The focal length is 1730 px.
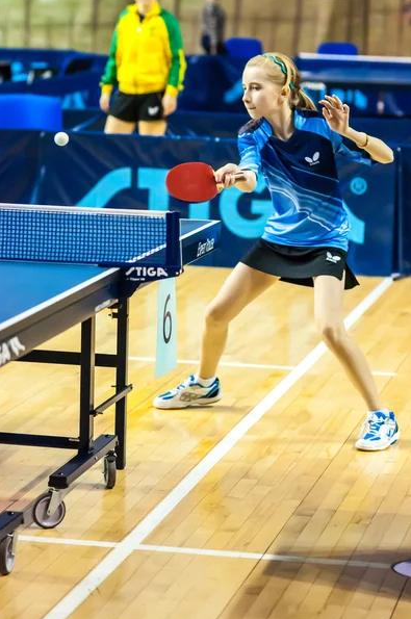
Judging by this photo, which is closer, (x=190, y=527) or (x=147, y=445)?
(x=190, y=527)

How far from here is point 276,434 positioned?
25.3ft

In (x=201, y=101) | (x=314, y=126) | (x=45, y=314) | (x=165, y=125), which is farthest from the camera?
(x=201, y=101)

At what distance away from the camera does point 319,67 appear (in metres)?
22.2

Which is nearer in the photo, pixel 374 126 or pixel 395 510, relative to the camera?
pixel 395 510

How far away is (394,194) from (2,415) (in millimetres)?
5540

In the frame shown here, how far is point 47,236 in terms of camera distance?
6567mm

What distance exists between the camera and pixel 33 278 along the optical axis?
5958mm

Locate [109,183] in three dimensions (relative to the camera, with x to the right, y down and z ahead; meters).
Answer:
(-0.74, -0.97, 13.41)

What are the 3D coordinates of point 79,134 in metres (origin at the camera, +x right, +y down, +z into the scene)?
(-0.97, -1.35, 13.43)

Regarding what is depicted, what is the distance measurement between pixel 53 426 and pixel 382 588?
108 inches

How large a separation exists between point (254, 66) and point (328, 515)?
71.8 inches

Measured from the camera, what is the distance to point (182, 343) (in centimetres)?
1017

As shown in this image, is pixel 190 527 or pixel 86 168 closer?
pixel 190 527

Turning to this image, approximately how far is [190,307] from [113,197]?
7.21 feet

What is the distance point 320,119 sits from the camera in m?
7.18

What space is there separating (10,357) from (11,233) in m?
1.96

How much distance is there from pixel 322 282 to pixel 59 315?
2.17 metres

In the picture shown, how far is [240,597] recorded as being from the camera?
5.25 m

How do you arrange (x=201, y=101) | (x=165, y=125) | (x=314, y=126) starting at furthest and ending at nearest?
(x=201, y=101)
(x=165, y=125)
(x=314, y=126)

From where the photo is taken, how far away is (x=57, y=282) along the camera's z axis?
579 centimetres

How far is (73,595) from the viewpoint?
17.3ft

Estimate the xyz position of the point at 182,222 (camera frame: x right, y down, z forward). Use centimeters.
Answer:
(-10, -39, 773)
